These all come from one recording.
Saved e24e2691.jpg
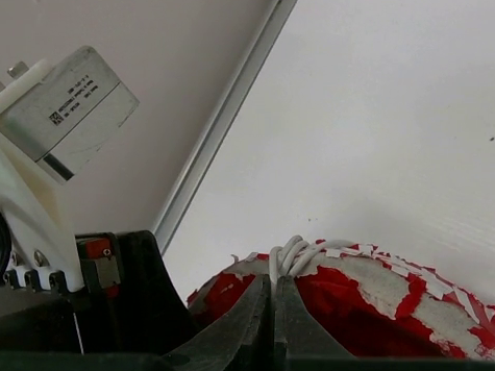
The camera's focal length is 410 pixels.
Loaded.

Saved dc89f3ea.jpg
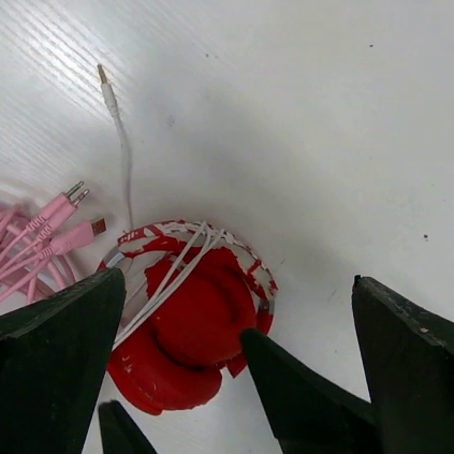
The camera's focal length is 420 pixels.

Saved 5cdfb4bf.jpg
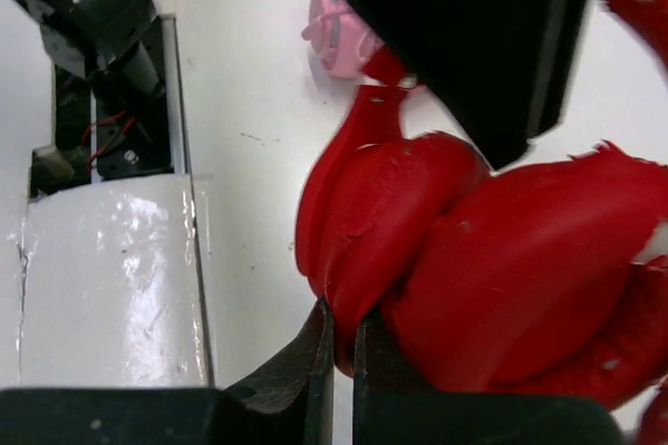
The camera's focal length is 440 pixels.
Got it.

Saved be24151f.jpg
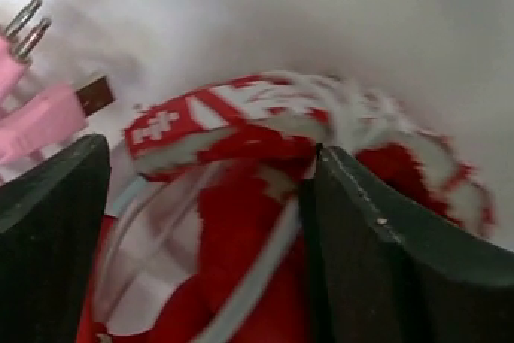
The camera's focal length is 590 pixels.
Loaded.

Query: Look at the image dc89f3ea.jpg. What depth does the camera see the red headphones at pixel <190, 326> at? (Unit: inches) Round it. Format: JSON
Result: {"value_in": 12}
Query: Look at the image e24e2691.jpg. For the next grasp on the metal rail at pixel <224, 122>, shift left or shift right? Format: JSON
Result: {"value": "left"}
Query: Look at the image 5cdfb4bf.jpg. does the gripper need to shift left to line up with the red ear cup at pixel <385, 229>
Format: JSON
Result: {"value": false}
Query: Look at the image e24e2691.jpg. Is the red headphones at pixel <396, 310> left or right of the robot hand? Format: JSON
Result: {"value": "right"}
